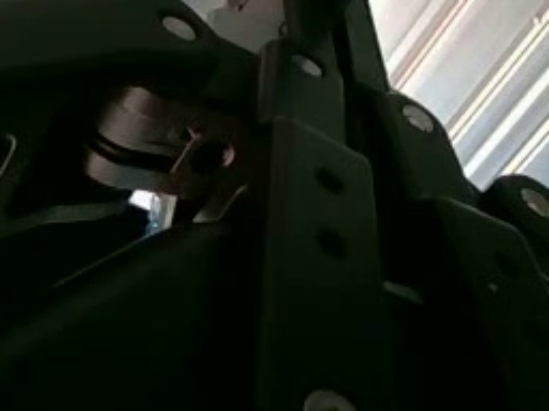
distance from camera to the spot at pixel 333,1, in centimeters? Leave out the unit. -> 15.1
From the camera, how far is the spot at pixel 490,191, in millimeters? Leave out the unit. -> 126
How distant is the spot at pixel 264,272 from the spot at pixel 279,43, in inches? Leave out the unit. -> 2.1
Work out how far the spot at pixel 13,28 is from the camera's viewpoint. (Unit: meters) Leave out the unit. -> 0.098
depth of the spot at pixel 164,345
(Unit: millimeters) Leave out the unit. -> 77
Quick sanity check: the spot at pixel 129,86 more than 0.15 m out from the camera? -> No
